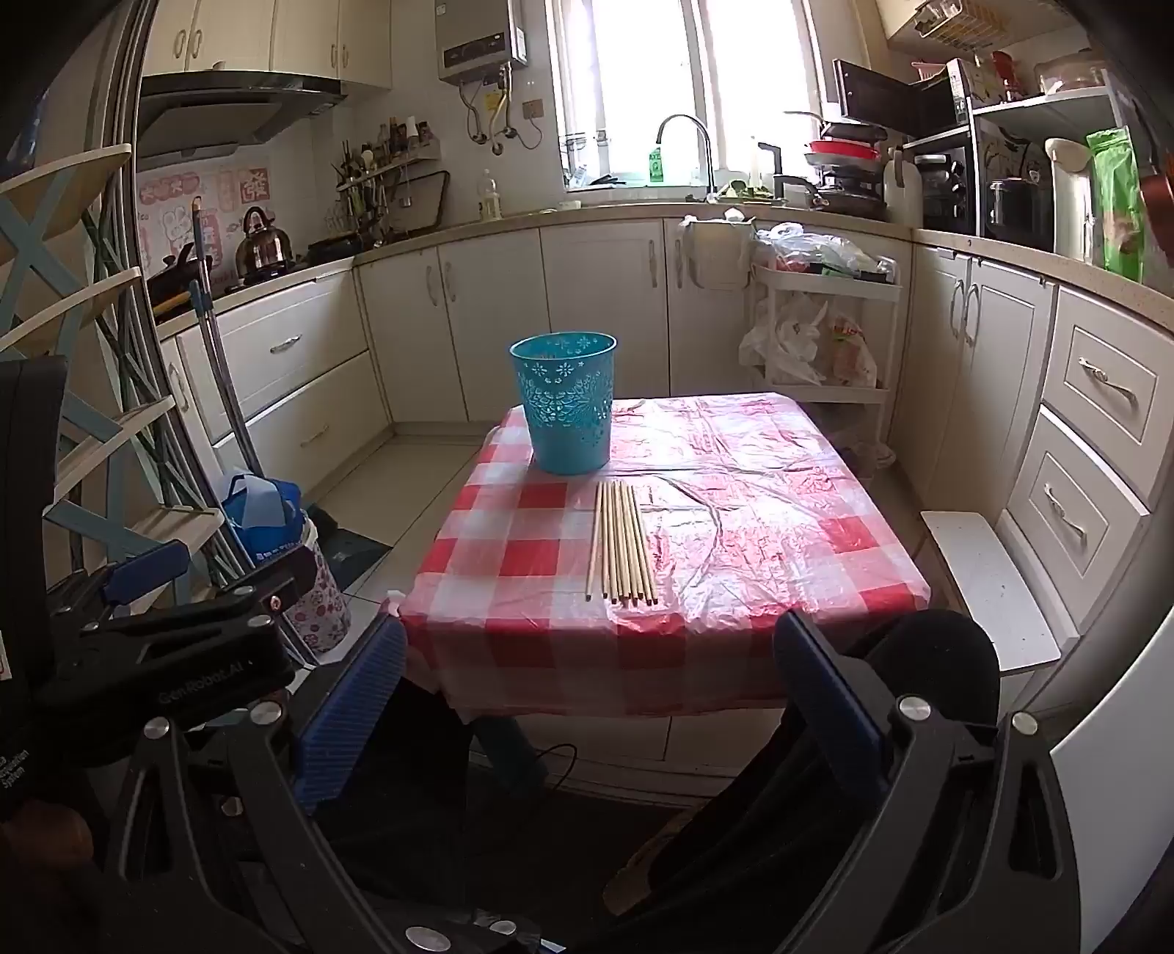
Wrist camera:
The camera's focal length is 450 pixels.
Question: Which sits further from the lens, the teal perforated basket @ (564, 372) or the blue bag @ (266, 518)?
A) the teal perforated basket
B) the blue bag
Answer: B

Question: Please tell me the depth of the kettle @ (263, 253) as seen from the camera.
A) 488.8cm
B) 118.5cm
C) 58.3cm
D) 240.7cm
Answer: B

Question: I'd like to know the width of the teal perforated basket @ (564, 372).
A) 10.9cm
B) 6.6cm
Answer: A

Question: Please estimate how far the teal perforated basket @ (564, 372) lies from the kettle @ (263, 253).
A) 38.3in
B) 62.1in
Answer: B

